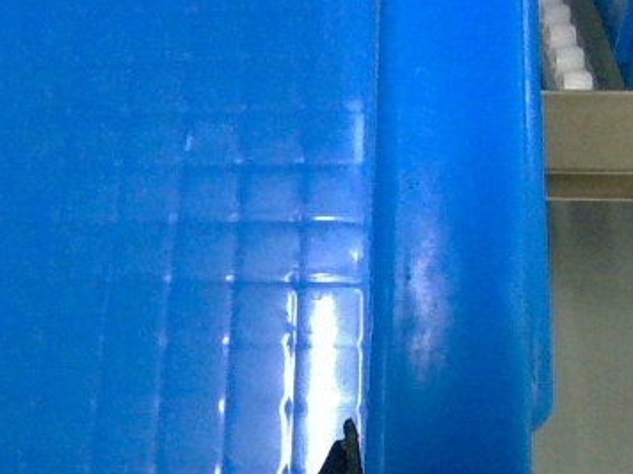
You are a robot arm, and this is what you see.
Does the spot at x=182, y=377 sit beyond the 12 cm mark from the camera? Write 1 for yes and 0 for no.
1

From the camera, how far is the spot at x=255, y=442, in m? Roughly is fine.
0.22 m

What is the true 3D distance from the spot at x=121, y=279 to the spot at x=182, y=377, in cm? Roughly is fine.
4 cm

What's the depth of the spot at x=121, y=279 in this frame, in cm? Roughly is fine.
24 cm

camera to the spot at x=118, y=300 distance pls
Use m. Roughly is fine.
0.24 m

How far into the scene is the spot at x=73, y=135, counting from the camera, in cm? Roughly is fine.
26 cm

